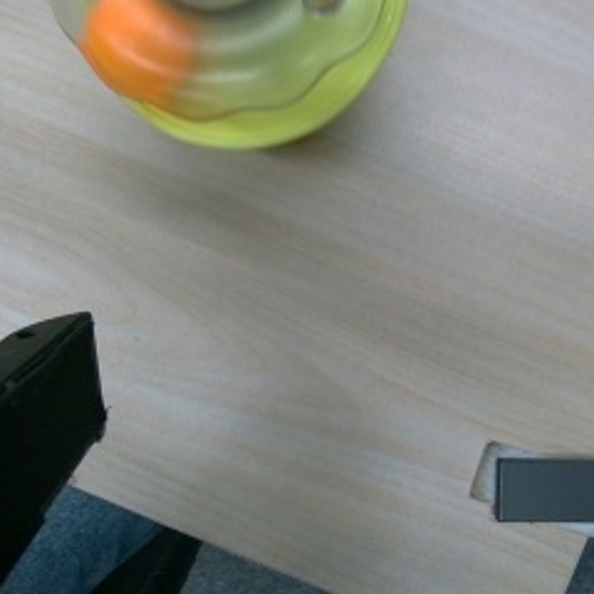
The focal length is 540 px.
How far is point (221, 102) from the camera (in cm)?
12.4
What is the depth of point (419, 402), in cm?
17.7
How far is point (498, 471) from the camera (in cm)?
17.7
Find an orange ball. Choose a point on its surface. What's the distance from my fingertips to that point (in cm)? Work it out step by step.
Where the fingertips would meet: pixel (356, 327), depth ≈ 11.2 cm
Orange ball: pixel (137, 43), depth ≈ 12.2 cm
Ahead = object depth - fingertip depth = 12.2 - 11.2 = 1.0 cm
Right of the fingertips ≈ -4.9 cm
Down from the fingertips ≈ -6.4 cm
Total distance = √(ahead² + right² + down²) = √(1.0² + (-4.9)² + (-6.4)²) = 8.1 cm
